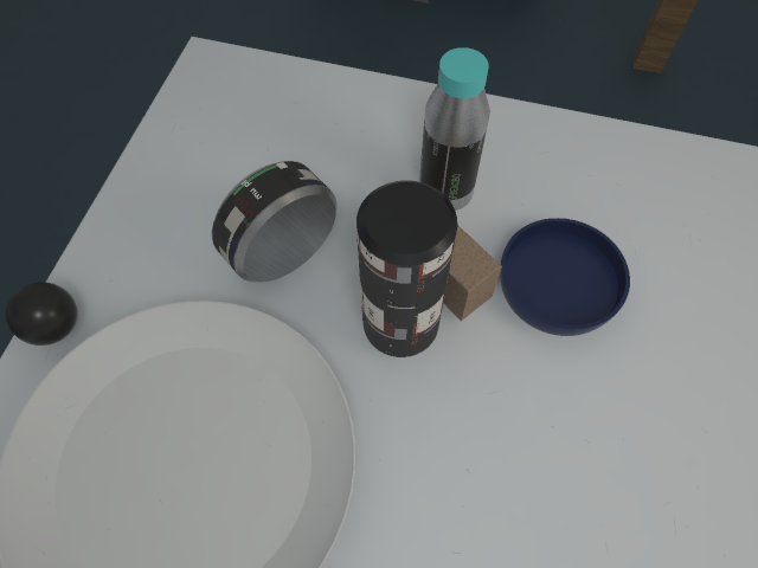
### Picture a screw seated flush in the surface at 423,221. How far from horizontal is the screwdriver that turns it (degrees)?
90°

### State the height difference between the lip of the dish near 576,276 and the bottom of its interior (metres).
0.013m

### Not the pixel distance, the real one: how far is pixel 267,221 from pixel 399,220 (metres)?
0.105m

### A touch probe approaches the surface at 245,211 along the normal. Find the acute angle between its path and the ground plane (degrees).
62°

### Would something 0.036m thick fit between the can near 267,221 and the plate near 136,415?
No

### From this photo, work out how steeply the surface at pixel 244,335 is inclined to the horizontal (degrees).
26°

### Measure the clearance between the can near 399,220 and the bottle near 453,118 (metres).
0.075m

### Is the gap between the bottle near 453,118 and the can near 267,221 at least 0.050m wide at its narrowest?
Yes

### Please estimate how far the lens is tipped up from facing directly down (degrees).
28°

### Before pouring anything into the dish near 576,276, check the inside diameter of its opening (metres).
0.084m

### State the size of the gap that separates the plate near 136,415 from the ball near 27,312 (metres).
0.015m

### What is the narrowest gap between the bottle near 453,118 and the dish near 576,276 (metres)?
0.048m

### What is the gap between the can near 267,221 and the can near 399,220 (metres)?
0.055m

